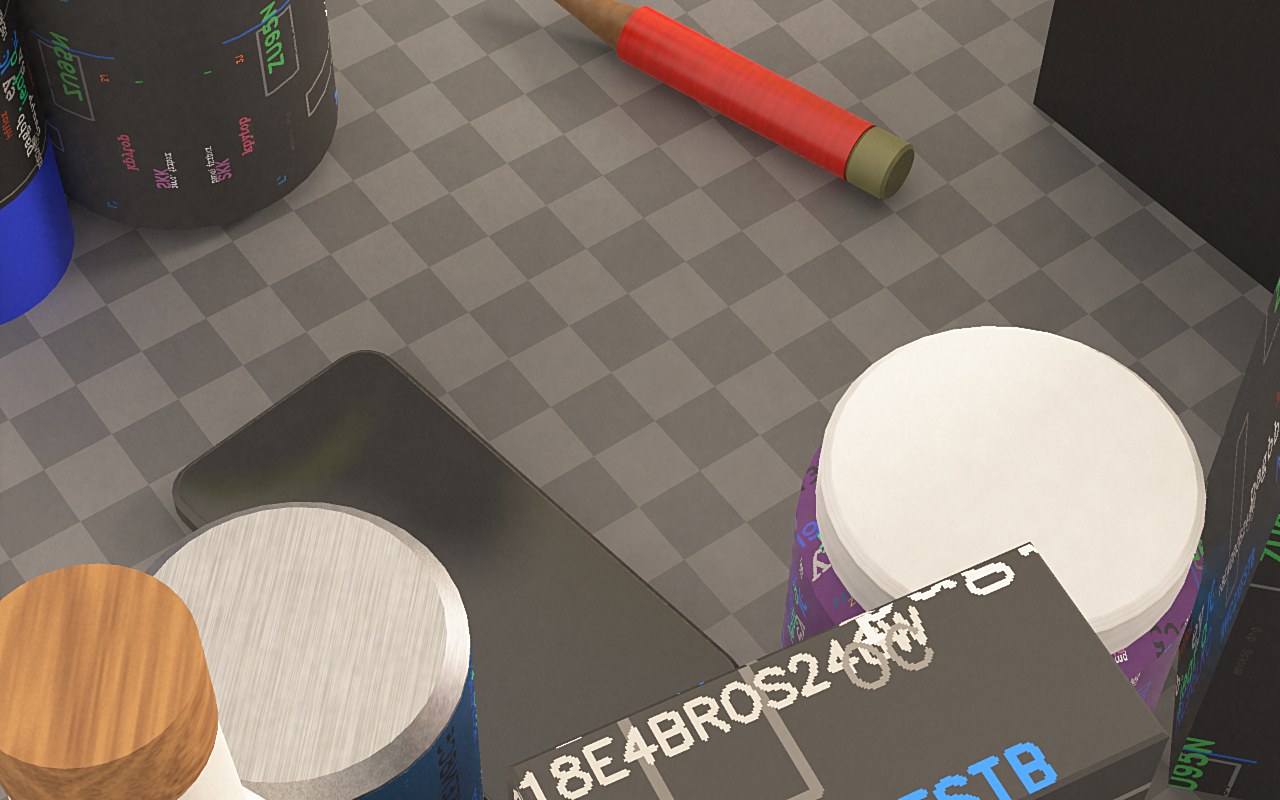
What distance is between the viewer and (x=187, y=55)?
0.591 m

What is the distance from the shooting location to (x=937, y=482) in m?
0.439

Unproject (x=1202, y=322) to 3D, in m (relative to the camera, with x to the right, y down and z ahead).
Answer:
(0.150, -0.021, 0.634)

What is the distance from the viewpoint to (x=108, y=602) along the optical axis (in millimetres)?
306

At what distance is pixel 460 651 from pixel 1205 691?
0.178 metres

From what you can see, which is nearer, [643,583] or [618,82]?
[643,583]

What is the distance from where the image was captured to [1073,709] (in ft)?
1.171

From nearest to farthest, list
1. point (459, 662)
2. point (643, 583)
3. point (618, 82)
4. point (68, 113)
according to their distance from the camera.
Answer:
point (459, 662), point (643, 583), point (68, 113), point (618, 82)

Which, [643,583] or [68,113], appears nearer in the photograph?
[643,583]

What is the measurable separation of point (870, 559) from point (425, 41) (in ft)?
1.031

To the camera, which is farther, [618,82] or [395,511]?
[618,82]

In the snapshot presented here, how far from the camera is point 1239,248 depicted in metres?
0.642

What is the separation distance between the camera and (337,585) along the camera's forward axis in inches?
17.19

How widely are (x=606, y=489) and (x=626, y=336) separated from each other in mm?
50

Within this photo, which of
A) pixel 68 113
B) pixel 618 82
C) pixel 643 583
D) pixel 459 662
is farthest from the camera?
pixel 618 82

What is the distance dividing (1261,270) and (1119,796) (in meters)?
0.305

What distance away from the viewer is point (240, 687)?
42.3 centimetres

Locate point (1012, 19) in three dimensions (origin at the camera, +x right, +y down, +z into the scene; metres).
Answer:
(0.110, -0.113, 0.703)

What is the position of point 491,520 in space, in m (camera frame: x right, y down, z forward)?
(-0.036, 0.030, 0.583)

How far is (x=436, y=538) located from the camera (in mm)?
579

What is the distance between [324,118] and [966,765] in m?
0.353

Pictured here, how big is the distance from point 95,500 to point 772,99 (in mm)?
215

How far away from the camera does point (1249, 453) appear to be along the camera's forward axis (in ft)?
1.683
